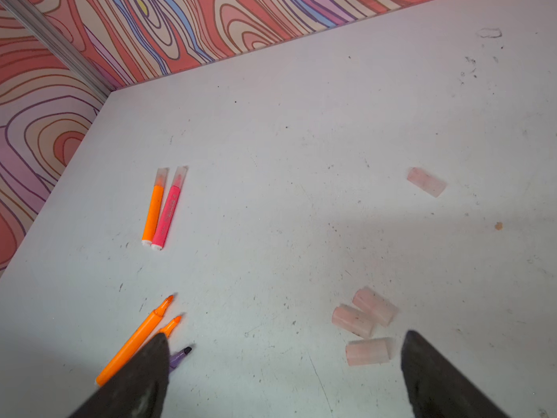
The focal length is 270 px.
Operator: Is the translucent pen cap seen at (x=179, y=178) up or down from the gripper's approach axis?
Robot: Down
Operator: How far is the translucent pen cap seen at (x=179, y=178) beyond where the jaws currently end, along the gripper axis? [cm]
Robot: 36 centimeters
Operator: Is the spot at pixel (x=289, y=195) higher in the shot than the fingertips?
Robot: Yes
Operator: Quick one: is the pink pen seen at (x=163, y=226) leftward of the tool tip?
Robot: Yes
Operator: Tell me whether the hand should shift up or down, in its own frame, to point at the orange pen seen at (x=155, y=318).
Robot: Down
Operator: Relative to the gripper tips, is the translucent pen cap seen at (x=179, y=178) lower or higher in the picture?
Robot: Higher
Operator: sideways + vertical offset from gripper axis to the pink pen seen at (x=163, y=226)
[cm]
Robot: Left by 19 centimeters; down by 13 centimeters
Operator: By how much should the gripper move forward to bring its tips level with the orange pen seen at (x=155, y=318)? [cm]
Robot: 17 centimeters
